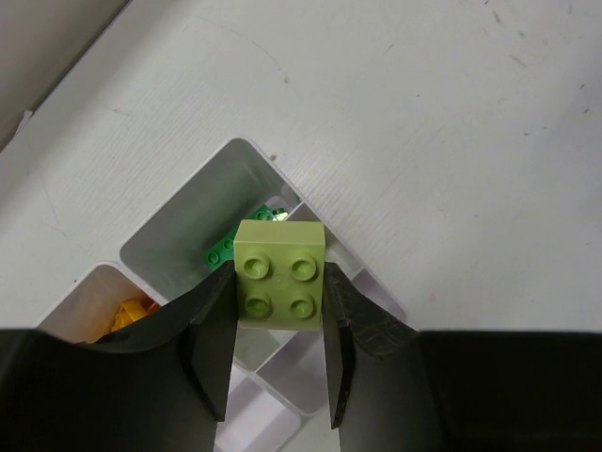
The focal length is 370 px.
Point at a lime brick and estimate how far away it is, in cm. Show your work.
Location: (278, 254)
Endpoints: (279, 221), (279, 329)
Span in the image = 329 - 221 = 108 px
Actual span ≈ 4.1 cm
Distance = focal length · actual span / span in the image = 370 · 4.1 / 108 = 14.0 cm
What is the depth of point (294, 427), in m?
0.302
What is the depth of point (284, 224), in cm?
14.2
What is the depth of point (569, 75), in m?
0.311
